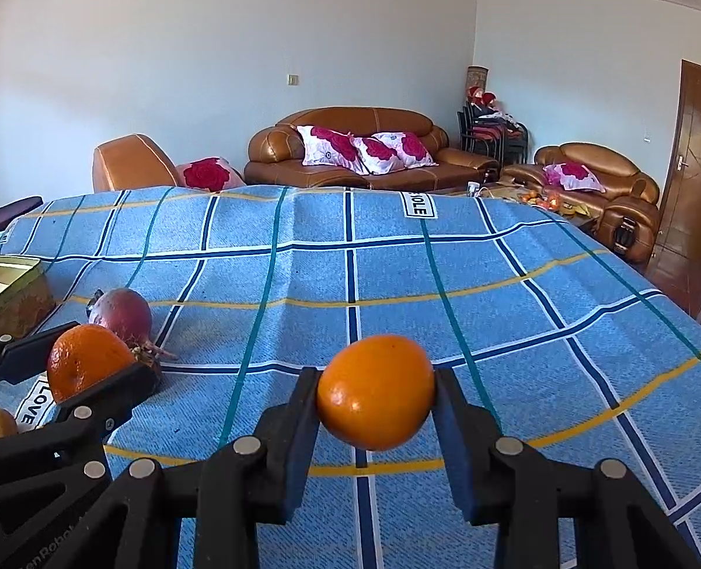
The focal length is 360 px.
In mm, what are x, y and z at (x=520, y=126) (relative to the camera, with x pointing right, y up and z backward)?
(1894, 1788, -3430)

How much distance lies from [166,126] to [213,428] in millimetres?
2600

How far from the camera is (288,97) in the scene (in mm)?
2607

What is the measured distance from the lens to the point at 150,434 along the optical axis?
6.92 inches

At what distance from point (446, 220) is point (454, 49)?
421.7cm

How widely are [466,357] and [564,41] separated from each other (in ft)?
14.274

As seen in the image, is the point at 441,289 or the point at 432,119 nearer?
the point at 441,289

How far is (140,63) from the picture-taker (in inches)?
70.60

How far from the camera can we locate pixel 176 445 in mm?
172

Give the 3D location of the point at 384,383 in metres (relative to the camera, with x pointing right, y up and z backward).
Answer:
(0.009, -0.028, -0.098)

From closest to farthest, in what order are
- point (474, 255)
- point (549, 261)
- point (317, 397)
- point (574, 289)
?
point (317, 397), point (574, 289), point (549, 261), point (474, 255)

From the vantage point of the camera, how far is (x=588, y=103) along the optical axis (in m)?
2.829

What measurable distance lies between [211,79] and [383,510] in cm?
279.0

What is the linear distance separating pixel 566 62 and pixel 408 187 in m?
2.631

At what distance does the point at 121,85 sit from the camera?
5.848 ft

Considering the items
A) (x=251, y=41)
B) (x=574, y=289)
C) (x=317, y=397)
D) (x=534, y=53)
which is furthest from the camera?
(x=534, y=53)

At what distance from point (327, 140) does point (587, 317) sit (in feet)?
7.785

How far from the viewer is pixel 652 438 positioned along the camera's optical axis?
0.133m

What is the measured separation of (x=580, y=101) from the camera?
2894 mm

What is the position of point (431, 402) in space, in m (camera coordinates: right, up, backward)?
(0.024, -0.035, -0.101)

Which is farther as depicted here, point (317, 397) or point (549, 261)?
point (549, 261)

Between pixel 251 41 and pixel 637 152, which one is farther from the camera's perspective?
pixel 637 152

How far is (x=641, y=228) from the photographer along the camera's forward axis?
2.167 metres
